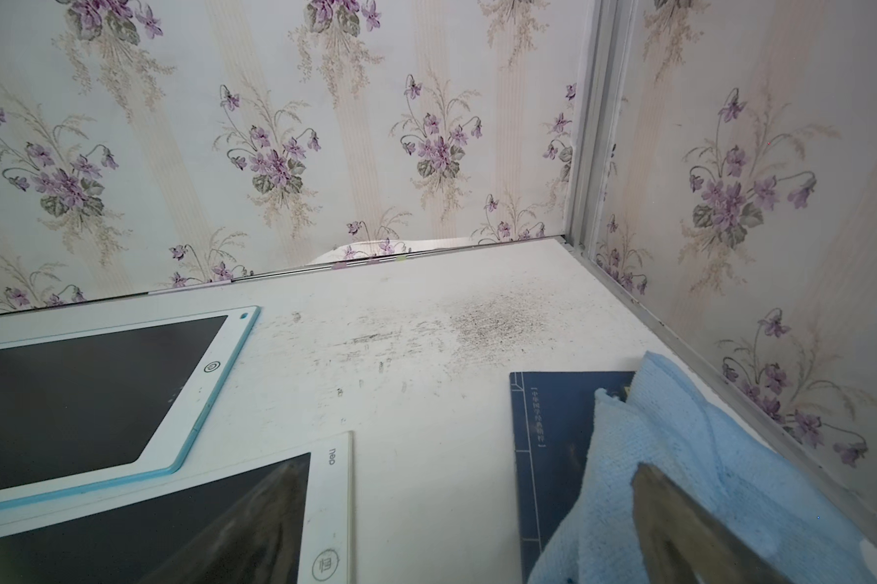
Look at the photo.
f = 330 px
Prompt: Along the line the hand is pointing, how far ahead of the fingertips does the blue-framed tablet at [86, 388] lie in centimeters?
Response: 16.2

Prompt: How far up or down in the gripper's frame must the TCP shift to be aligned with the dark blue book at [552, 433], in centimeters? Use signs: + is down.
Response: 9.8

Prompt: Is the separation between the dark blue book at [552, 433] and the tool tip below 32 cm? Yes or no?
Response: yes

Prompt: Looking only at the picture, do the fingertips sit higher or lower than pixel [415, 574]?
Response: higher

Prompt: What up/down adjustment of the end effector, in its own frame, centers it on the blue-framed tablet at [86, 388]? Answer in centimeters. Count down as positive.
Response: 11.4

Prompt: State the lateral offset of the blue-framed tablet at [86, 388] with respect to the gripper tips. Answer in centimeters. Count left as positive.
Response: 33.2

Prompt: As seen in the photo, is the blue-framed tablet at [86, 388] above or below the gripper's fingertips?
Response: above

